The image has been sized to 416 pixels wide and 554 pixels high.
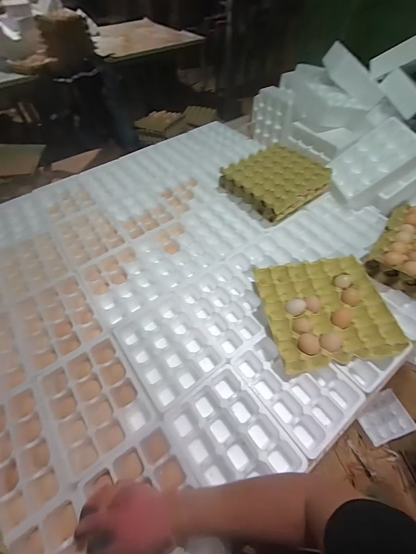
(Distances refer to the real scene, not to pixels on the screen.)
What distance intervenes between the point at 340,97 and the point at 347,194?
0.48 metres

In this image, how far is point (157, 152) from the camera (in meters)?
1.16

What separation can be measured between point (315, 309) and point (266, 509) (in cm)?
42.5

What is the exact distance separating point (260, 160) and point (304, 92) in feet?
1.13

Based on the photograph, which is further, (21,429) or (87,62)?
(87,62)

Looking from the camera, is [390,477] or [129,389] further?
[390,477]

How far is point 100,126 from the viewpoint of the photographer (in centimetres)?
206.0

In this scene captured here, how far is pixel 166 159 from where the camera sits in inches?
44.09

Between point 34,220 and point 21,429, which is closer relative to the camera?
point 21,429

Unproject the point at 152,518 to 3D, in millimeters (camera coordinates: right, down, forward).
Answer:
(-78, 340, 353)

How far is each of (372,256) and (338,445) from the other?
1.04 meters

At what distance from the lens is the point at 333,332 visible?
58.2 cm

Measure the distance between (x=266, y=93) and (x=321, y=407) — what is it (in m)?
1.26

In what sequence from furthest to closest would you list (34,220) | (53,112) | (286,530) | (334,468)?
1. (53,112)
2. (334,468)
3. (34,220)
4. (286,530)

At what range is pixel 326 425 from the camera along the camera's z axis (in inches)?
22.20

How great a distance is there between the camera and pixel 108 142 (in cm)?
217.3

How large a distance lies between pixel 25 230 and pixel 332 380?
105.9 cm

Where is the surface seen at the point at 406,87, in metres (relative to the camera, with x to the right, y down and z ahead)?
(0.804, -0.769, 1.018)

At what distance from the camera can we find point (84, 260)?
788 mm

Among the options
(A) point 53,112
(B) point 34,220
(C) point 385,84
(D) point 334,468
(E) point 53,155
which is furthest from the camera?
(E) point 53,155

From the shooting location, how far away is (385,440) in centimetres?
122.2

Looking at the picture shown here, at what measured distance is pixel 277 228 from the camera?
2.812 ft

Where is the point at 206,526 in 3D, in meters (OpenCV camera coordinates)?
(-0.003, 0.346, 0.348)
